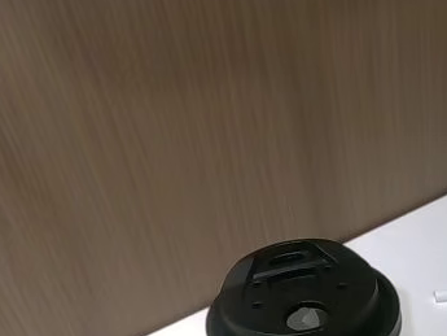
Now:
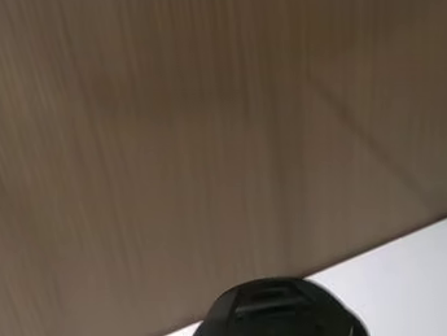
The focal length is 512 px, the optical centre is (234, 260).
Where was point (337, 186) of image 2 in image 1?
[367, 146]
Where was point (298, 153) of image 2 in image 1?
[322, 114]
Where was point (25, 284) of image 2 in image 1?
[49, 267]
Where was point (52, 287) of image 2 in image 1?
[77, 268]
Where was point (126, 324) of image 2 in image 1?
[156, 302]
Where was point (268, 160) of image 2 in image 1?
[291, 123]
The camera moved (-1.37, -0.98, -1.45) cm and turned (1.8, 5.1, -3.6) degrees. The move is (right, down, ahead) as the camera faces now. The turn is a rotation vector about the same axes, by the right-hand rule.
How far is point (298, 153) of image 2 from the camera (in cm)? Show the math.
In image 1: (322, 114)
Lens distortion: small
Corrected for the turn = (322, 114) rotated by (-1.8, -5.1, 3.6) degrees = (283, 137)
Disparity in y = 137 − 153 = -16 px
Pixels from centre = 137 − 260 = -123 px
Depth = (focal length × move down − pixels from centre × move ahead) ÷ disparity = (512 × (-0.98) − (-123) × (-1.45)) ÷ (-16) = (-501.76 − 178.35) ÷ (-16) = -680.11 ÷ (-16) = 42.5 cm
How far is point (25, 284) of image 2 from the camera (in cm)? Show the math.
In image 1: (49, 267)
Lens distortion: small
Corrected for the turn = (49, 267) rotated by (-1.8, -5.1, 3.6) degrees = (-5, 270)
Disparity in x = -5 − 25 = -30 px
Pixels from centre = -5 − 234 = -239 px
Depth = (focal length × move right − pixels from centre × move ahead) ÷ disparity = (512 × (-1.37) − (-239) × (-1.45)) ÷ (-30) = (-701.44 − 346.55) ÷ (-30) = -1047.99 ÷ (-30) = 34.9 cm
